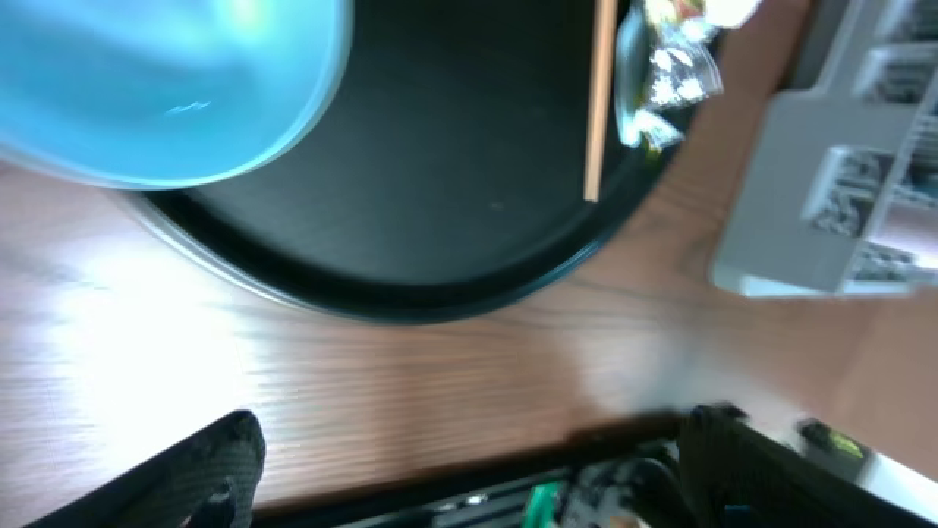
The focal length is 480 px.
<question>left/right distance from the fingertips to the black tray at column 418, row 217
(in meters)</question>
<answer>0.03 to the left</answer>
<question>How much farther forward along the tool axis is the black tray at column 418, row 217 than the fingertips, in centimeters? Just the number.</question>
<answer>17</answer>
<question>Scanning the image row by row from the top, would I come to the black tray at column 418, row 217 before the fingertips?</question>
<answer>yes</answer>
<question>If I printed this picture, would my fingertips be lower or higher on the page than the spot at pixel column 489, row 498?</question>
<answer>higher</answer>
